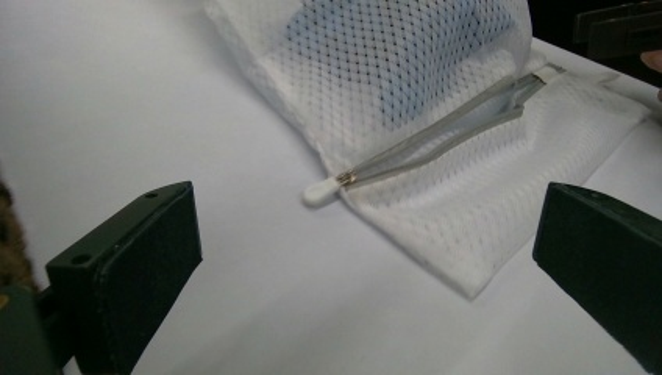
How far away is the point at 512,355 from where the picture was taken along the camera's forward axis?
0.132 metres

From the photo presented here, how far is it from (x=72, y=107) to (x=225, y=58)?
0.103 m

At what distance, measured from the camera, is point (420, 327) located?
133 mm

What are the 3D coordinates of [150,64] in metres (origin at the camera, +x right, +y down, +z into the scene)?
(-0.122, -0.083, 0.228)

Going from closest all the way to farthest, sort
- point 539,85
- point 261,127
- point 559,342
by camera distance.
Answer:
point 559,342 < point 261,127 < point 539,85

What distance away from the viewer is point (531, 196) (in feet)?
0.624

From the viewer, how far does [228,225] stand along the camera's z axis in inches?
5.94

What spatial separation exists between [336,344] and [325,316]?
0.011 m

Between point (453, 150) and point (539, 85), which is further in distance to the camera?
point (539, 85)

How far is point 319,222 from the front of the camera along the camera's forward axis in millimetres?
161

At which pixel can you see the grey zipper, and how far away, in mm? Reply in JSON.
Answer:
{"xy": [437, 144], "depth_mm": 207}

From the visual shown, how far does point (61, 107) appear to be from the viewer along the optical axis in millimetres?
183

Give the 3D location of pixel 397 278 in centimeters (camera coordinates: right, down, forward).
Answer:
(2.9, 4.0, 14.6)

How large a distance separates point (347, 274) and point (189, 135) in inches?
4.56

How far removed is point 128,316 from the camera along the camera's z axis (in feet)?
0.201

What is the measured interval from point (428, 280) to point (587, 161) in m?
0.164

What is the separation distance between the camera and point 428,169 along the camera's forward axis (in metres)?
0.193
